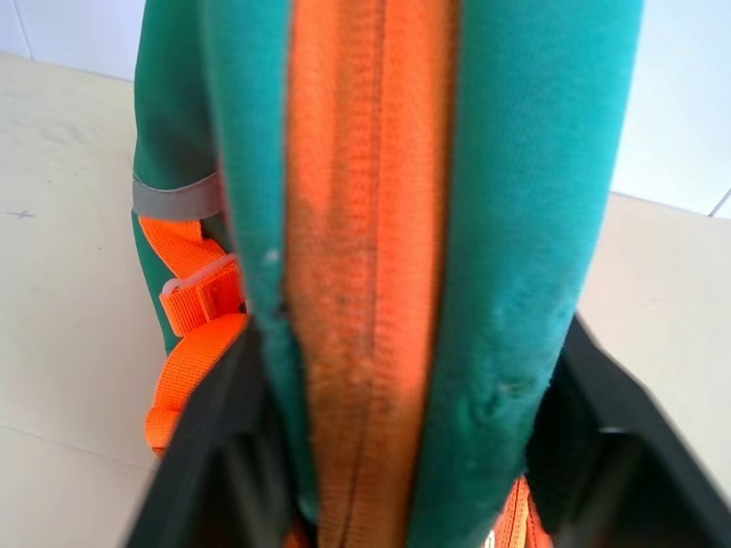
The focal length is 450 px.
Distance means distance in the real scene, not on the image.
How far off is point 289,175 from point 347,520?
5.0 cm

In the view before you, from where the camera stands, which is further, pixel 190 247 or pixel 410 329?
pixel 190 247

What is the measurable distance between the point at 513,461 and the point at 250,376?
3.8cm

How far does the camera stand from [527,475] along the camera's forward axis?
0.066 meters

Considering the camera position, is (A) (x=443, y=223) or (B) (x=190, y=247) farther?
(B) (x=190, y=247)

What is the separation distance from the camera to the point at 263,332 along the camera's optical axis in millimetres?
64

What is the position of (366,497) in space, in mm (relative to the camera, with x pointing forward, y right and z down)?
(64, 1, 32)

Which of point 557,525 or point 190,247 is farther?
point 190,247

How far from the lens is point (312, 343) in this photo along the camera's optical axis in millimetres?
61

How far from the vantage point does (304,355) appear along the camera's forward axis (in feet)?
0.205

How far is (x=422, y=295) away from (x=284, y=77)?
0.110 ft

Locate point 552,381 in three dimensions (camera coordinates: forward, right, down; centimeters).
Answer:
(6.3, 2.7, 1.5)

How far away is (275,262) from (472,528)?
0.155ft

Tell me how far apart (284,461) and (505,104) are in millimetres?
57

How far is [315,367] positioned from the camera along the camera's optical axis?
6.2 cm

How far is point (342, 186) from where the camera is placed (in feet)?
0.189

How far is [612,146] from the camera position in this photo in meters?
0.058

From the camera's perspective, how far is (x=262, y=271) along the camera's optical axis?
63mm

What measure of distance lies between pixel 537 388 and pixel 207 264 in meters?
0.119

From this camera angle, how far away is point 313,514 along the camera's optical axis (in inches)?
2.68

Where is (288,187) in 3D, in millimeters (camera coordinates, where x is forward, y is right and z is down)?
(60, -10, -11)
